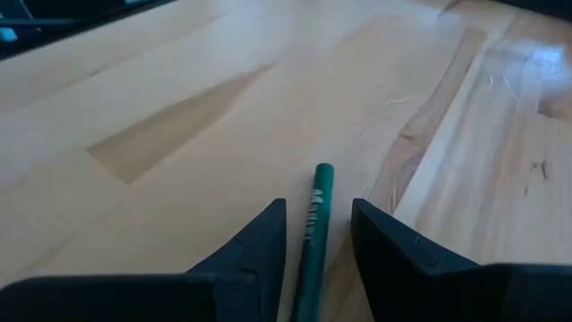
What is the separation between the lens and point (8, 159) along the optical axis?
11.4 centimetres

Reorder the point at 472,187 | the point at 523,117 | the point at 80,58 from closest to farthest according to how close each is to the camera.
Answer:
1. the point at 472,187
2. the point at 523,117
3. the point at 80,58

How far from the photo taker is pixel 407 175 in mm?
115

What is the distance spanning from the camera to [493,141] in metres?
0.128

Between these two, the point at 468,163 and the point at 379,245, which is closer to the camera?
the point at 379,245

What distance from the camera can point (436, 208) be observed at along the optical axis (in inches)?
4.13

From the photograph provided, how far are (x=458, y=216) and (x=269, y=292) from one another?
0.241 ft

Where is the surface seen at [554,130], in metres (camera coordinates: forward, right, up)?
(0.135, 0.123, 0.015)

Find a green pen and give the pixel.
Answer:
(312, 223)

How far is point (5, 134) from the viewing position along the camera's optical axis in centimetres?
12.2

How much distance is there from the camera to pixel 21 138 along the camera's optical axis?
12.2 cm

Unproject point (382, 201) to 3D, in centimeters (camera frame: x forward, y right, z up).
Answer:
(10.7, 3.4, -1.5)

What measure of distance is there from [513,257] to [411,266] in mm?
60

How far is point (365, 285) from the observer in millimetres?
88

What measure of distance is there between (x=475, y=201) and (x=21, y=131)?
0.189 meters

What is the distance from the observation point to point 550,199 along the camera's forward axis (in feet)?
0.359

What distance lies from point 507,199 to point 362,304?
2.75 inches

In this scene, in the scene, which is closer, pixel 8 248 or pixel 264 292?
pixel 264 292
